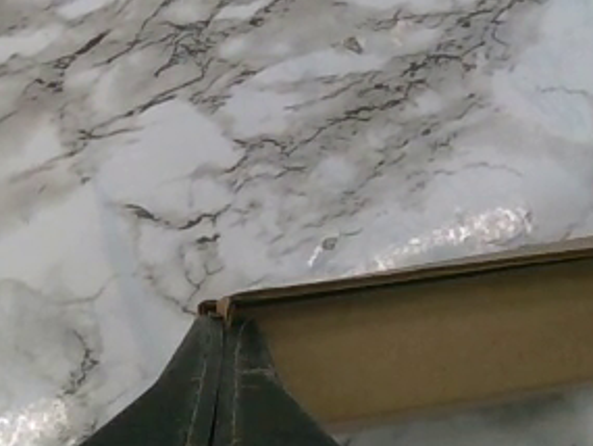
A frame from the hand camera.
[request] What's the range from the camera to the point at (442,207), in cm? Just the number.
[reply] 26.2
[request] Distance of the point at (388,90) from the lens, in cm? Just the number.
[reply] 27.2
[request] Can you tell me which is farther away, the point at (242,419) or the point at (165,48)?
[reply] point at (165,48)
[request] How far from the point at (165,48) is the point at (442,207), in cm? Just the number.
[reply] 10.2
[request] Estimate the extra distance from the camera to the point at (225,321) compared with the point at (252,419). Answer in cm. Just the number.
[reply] 4.7
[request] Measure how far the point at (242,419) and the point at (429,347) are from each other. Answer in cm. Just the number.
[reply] 6.5
